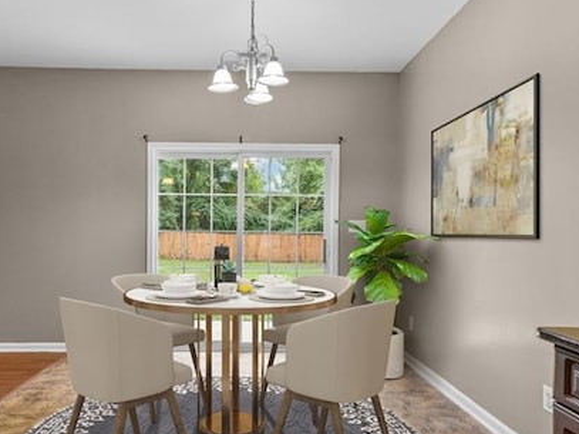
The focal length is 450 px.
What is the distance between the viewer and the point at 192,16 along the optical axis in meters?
3.23

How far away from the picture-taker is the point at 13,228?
4.06m

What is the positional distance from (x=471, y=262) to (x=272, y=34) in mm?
2244

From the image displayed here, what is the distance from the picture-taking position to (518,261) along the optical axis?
2.57 metres

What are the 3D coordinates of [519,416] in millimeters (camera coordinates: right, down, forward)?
(1242, 1087, 2504)

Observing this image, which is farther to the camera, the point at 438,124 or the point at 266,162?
the point at 266,162

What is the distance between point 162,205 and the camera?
169 inches

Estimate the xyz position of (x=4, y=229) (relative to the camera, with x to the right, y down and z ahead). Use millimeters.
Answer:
(-2742, 122, 4050)

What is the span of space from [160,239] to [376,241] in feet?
6.77

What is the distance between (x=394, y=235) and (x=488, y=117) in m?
1.09

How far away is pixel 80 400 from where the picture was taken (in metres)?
1.97

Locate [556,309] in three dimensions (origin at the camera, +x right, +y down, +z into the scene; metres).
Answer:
(1.28, 0.45, 2.26)

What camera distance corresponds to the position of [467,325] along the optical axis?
3.11m

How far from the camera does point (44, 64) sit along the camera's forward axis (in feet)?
13.4

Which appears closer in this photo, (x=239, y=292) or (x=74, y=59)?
(x=239, y=292)

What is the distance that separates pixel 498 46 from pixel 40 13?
3.07 metres

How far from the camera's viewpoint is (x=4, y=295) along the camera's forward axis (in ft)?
13.2

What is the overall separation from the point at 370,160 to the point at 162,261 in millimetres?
2261

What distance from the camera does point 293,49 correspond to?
3.87m

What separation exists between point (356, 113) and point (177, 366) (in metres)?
3.18

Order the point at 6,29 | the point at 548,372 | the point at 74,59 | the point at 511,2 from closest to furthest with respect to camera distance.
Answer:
the point at 548,372 < the point at 511,2 < the point at 6,29 < the point at 74,59

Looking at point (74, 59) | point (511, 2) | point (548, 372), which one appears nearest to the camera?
point (548, 372)

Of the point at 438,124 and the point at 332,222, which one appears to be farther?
the point at 332,222
